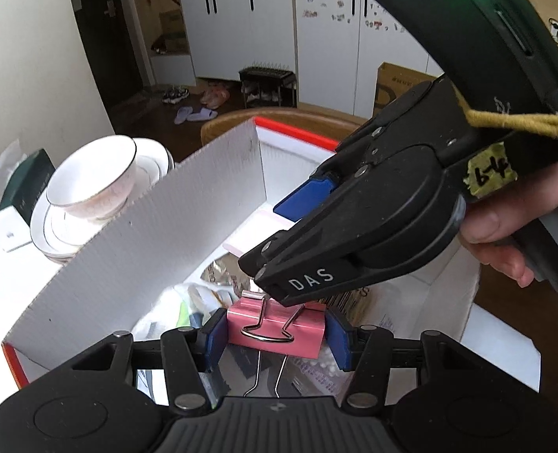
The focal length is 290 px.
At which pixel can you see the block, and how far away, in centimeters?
(256, 228), 31.0 centimeters

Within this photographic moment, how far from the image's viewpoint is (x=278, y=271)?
4.33 inches

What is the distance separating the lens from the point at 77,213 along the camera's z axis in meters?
0.247

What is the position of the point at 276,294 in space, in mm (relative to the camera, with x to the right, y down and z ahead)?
(-1, 28, 121)

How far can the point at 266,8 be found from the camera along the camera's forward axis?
4.943 ft

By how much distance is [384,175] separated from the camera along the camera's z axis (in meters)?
0.095

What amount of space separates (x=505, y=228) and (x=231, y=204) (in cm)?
24.0

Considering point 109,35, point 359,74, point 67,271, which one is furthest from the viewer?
point 109,35

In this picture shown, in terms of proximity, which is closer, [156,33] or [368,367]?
[368,367]

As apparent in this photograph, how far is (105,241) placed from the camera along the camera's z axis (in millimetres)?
179

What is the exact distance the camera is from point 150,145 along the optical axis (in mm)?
352

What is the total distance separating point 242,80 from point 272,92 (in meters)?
0.233

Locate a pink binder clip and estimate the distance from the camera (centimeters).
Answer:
[277,329], 13.3 centimeters

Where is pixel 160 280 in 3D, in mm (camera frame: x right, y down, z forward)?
(-104, 47, 240)

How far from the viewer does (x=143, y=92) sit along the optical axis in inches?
101.49

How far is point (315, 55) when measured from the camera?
1.608 meters

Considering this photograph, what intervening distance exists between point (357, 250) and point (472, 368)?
5.2cm

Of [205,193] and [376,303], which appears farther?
[205,193]

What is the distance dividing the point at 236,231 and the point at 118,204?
0.131 meters
